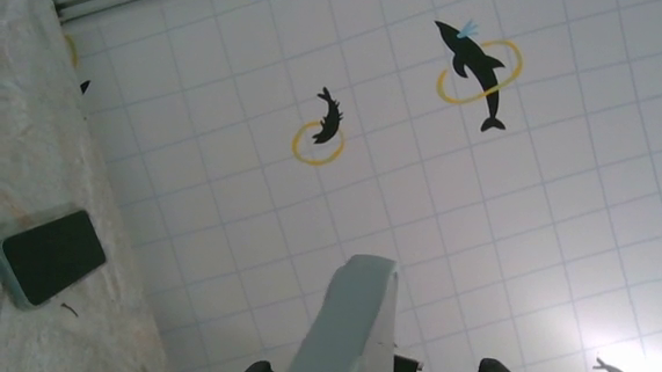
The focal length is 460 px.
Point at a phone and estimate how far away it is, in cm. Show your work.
Position in the image: (55, 254)
Endpoints: (37, 226), (64, 288)
Size in the image = √((64 - 37)² + (288 - 226)²) = 68 px
Actual size ≈ 6.8 cm
Distance = focal length · actual size / size in the image = 460 · 6.8 / 68 = 46.0 cm
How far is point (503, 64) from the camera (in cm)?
69.0
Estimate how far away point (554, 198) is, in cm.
71.1
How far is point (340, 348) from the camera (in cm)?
8.6
